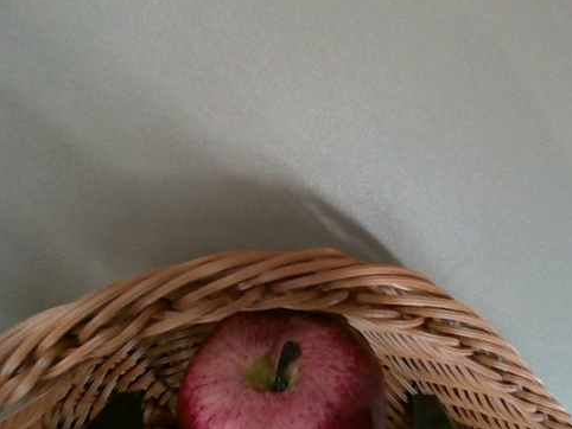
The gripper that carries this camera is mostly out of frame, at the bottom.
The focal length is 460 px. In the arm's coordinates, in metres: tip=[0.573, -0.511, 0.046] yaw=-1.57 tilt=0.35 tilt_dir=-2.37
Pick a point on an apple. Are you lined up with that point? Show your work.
Apple: at (283, 398)
Where the gripper would land: (277, 420)
Gap right in the image ≈ -0.001 m
Gap up in the image ≈ 0.022 m
Image right, in the arm's axes = (cos(yaw), sin(yaw)) = (cos(-1.57), sin(-1.57)) = (0.001, -1.000)
Image up, in the arm's axes = (-sin(yaw), cos(yaw)) = (1.000, 0.001)
Move = gap right * image right + gap up * image up = -0.001 * (0.001, -1.000) + 0.022 * (1.000, 0.001) = (0.022, 0.001) m
New position = tip + move = (0.573, -0.511) + (0.022, 0.001) = (0.595, -0.510) m
Distance to move = sqrt(0.022^2 + 0.001^2) = 0.022 m
Lined up (within 0.02 m)? 0.022 >= 0.02, so no
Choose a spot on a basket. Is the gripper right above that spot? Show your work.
Basket: at (45, 377)
Where the gripper would land: (277, 420)
Gap right in the image ≈ -0.066 m
Gap up in the image ≈ 0.038 m
Image right, in the arm's axes = (cos(yaw), sin(yaw)) = (cos(-1.57), sin(-1.57)) = (0.001, -1.000)
Image up, in the arm's axes = (-sin(yaw), cos(yaw)) = (1.000, 0.001)
Move = gap right * image right + gap up * image up = -0.066 * (0.001, -1.000) + 0.038 * (1.000, 0.001) = (0.038, 0.066) m
New position = tip + move = (0.573, -0.511) + (0.038, 0.066) = (0.611, -0.445) m
Distance to move = sqrt(0.038^2 + 0.066^2) = 0.076 m
Lined up (within 0.02 m)? 0.076 >= 0.02, so no
